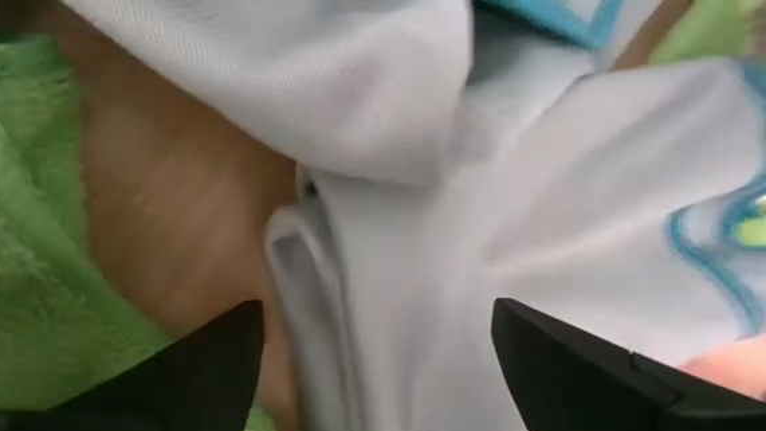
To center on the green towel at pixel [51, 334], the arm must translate left.
